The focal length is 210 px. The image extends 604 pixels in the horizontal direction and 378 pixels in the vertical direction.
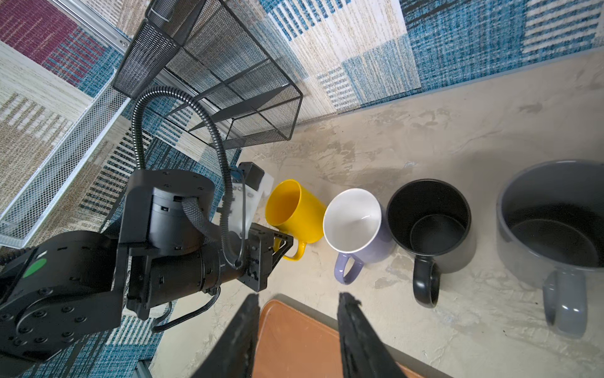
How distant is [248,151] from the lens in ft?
2.487

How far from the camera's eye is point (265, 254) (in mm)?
257

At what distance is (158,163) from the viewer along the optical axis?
66.0 centimetres

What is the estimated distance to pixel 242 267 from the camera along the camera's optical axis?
25.8 cm

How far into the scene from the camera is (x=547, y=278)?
0.174m

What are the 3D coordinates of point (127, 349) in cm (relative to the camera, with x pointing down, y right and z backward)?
(43.5, -48.7, -60.4)

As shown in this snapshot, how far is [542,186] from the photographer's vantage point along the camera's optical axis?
190 mm

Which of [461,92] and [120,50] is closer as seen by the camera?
[461,92]

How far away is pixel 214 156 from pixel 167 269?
0.649m

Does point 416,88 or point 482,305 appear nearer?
point 482,305

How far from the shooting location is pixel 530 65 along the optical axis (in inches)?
12.61

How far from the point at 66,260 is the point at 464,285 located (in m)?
0.398

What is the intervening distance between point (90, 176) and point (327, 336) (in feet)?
2.184

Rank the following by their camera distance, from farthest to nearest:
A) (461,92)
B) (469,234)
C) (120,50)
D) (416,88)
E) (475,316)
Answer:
(120,50), (416,88), (461,92), (475,316), (469,234)

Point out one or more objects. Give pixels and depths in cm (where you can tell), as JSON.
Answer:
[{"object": "black mug", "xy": [428, 222], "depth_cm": 30.5}, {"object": "grey mug", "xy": [552, 222]}, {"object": "lavender mug", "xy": [356, 225]}]

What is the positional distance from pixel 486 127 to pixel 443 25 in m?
0.165

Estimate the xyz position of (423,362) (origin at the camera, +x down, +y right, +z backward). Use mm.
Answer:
(195, 148, -250)

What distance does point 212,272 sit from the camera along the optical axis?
0.751 ft
